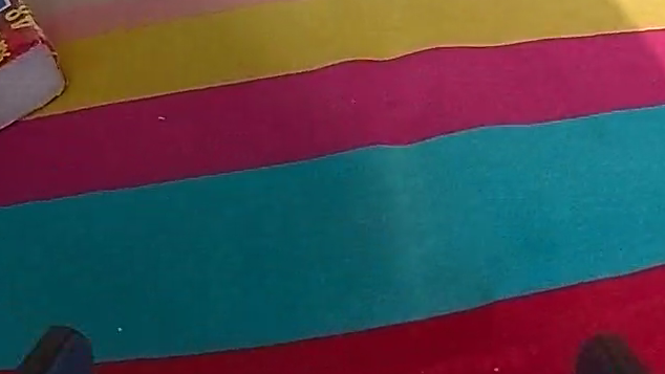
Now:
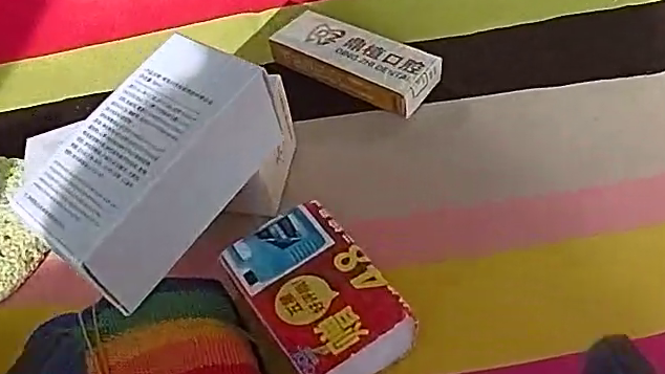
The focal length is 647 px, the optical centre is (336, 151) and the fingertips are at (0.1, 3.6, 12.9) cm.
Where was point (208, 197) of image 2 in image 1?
out of view
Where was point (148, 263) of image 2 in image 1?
out of view
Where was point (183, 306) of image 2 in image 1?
out of view
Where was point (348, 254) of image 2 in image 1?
[16, 10]
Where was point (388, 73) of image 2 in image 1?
out of view
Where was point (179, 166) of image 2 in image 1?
out of view
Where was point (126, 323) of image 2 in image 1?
out of view
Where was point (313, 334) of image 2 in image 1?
out of view
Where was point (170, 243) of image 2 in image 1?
out of view
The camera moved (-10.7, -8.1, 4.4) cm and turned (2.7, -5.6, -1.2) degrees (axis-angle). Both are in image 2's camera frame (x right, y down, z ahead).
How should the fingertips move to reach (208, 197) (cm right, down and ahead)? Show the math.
In image 1: out of view, so can't triangulate
Depth by eye ≈ 19.9 cm
Right of the camera = (x - centre x) · depth / focal length = (208 - 336) · 19.9 / 647 = -3.9 cm
Down from the camera = (y - centre y) · depth / focal length = (197 - 151) · 19.9 / 647 = 1.4 cm
From the fingertips = (right, down, depth) - fingertips = (-3.9, 1.4, 19.9) - (0.1, 3.6, 12.9) = (-4.0, -2.2, 7.0) cm
Between the fingers? no
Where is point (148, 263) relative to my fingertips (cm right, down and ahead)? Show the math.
In image 1: out of view, so can't triangulate
Depth by eye ≈ 18.7 cm
Right of the camera ≈ -5.7 cm
Down from the camera ≈ 3.4 cm
From the fingertips = (right, down, depth) - fingertips = (-5.7, 3.4, 18.7) - (0.1, 3.6, 12.9) = (-5.8, -0.2, 5.8) cm
Between the fingers? no
